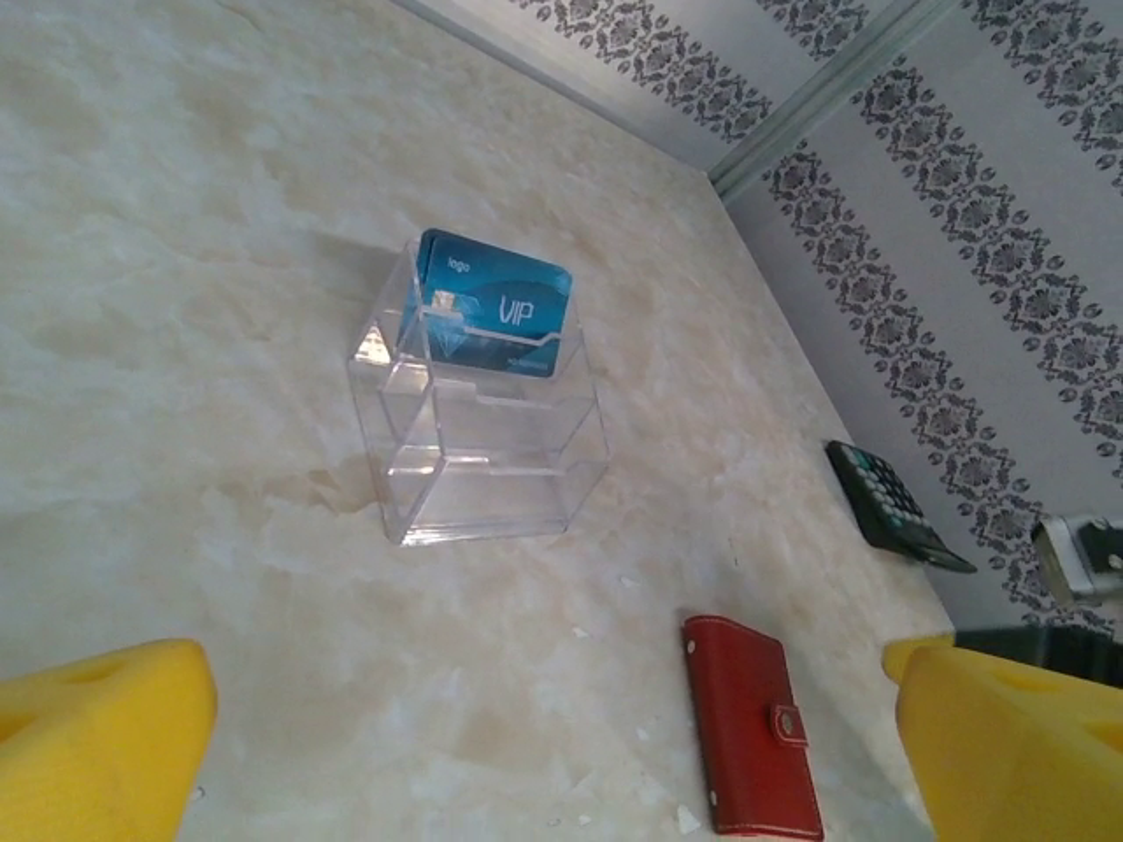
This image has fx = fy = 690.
What gripper opening do I need for the blue VIP card at (497, 302), in inches? Leave out the unit. 2.2
